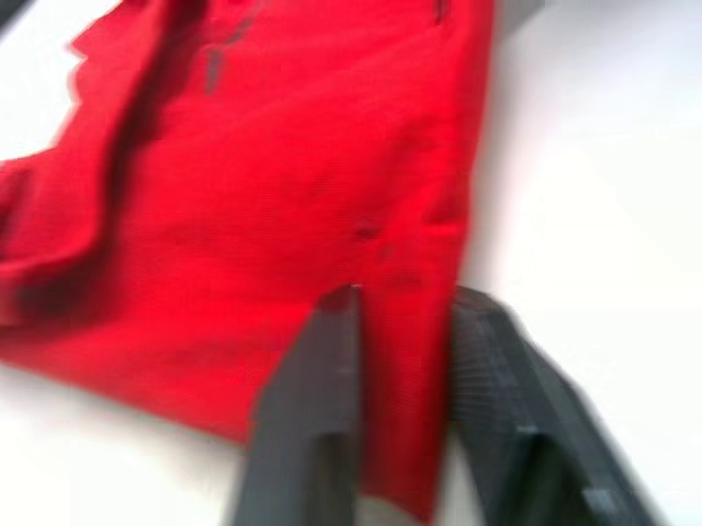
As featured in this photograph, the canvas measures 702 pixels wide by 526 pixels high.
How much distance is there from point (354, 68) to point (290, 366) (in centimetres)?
9.9

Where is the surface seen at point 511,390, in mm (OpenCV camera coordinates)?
(24, 19, 63)

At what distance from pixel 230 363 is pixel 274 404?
1.67 inches

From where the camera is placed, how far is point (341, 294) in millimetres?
78

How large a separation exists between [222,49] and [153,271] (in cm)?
9.6

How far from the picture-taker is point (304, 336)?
0.07m

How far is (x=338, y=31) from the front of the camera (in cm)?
14.8

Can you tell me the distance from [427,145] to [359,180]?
0.060ft

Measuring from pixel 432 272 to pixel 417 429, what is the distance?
0.097 feet

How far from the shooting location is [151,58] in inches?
6.85

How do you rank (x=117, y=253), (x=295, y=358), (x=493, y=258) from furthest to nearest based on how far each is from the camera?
(x=117, y=253), (x=493, y=258), (x=295, y=358)

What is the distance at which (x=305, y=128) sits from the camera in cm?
12.0

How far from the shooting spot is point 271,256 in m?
0.11

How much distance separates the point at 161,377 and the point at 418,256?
0.07m

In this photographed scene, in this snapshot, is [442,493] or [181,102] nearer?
[442,493]

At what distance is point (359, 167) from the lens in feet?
0.35

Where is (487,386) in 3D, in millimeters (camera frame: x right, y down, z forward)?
(21, 19, 67)

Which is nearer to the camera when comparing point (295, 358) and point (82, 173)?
point (295, 358)

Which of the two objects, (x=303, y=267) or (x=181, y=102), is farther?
(x=181, y=102)

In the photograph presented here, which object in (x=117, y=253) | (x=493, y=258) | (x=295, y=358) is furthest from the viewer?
(x=117, y=253)

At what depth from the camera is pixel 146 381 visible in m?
0.11

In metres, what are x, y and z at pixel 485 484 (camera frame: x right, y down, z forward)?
(0.022, 0.035, 0.068)

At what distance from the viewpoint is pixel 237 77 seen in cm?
15.9
